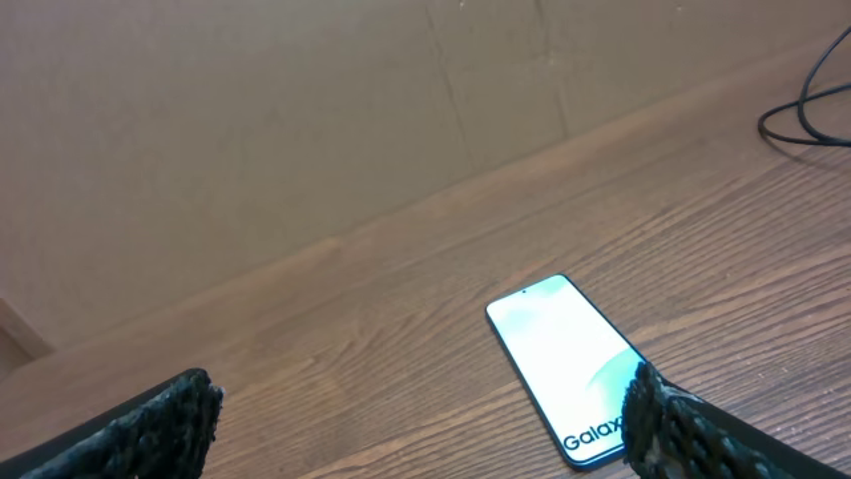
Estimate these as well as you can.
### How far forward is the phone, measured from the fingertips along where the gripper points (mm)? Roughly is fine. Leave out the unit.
157

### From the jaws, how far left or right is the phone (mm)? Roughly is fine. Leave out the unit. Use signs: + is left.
-103

